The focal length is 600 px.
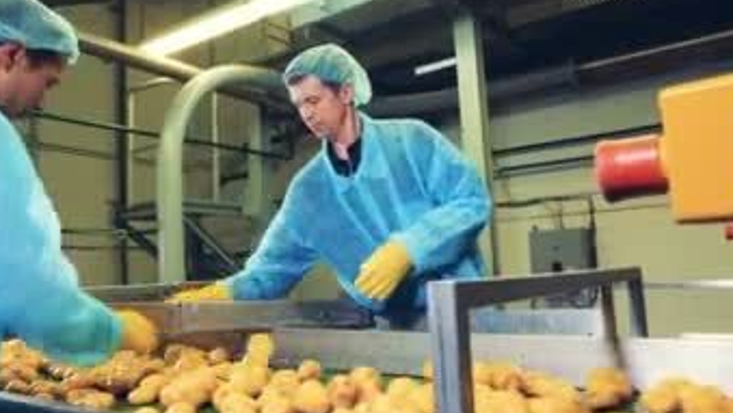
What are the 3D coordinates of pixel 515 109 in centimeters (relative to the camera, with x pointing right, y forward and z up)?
(112, 474, 74)

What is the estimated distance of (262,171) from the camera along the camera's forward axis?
507 cm

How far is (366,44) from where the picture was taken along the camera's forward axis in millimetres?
4219

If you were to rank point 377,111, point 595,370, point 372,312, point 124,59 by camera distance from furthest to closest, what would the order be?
point 377,111, point 124,59, point 372,312, point 595,370

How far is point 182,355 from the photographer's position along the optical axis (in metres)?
1.49

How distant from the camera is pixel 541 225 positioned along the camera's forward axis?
15.2 feet

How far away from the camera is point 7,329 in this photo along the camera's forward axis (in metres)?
1.07

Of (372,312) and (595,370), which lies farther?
(372,312)

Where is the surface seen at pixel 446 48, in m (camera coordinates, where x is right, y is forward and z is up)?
(0.55, 4.34, 1.11)

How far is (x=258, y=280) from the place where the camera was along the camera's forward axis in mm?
2259

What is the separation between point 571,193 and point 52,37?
12.8 feet

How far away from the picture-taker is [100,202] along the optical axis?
5.00m

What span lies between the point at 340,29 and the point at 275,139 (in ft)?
5.95

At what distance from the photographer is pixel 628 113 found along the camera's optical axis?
4327mm

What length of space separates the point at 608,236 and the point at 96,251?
4039mm

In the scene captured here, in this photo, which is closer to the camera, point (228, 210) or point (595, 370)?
point (595, 370)

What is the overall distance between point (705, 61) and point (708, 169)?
13.8 ft

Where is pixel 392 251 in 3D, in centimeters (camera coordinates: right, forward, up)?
(7, 186, -14)

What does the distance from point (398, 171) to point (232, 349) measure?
2.85 feet

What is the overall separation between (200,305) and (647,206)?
3.57 metres

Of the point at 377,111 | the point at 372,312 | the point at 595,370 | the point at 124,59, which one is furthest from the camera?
the point at 377,111

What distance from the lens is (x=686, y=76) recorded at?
414 centimetres

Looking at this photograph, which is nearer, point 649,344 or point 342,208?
point 649,344
